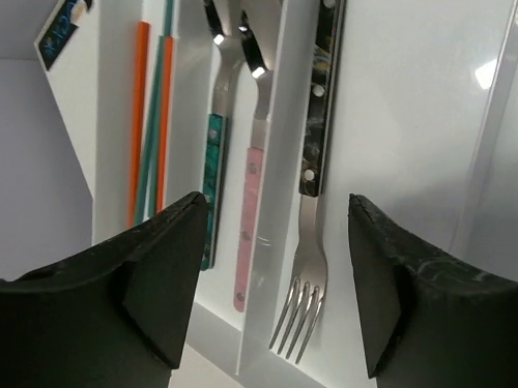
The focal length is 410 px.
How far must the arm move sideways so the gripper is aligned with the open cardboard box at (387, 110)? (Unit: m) No open cardboard box in this image.
Find the flat white plastic cutlery tray. Give the pixel, then the depth in m. (513, 60), 0.169 m
